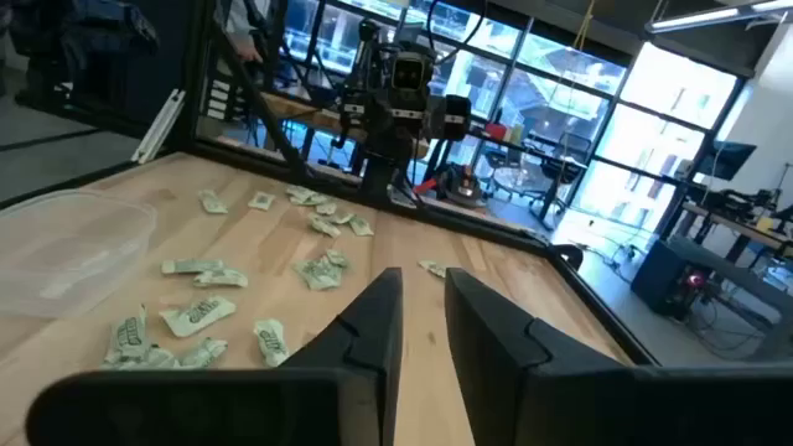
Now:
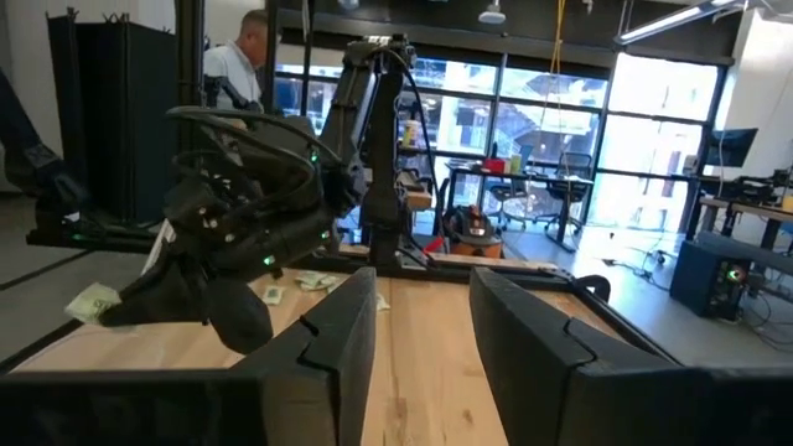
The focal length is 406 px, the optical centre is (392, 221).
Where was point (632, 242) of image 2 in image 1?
[608, 232]
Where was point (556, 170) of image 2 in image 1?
[554, 148]
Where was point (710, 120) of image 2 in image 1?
[714, 129]
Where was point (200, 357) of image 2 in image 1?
[189, 239]
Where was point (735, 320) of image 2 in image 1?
[683, 320]
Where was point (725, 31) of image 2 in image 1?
[753, 42]
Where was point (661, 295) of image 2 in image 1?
[622, 286]
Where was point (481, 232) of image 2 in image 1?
[469, 192]
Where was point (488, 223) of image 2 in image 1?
[477, 186]
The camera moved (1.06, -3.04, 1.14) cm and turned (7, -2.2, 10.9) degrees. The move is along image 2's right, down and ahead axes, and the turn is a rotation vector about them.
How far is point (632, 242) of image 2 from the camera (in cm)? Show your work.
Match in image 1: (608, 232)
Lens distortion: small
Corrected for the turn = (608, 232) rotated by (-7, 2.2, -10.9) degrees = (632, 239)
Disparity in y = 239 - 242 = -3 px, too small to triangulate
Depth ≈ 422.3 cm
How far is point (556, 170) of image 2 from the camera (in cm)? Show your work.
Match in image 1: (554, 148)
Lens distortion: small
Corrected for the turn = (554, 148) rotated by (-7, 2.2, -10.9) degrees = (557, 167)
Disparity in y = 167 - 170 = -3 px, too small to triangulate
Depth ≈ 441.2 cm
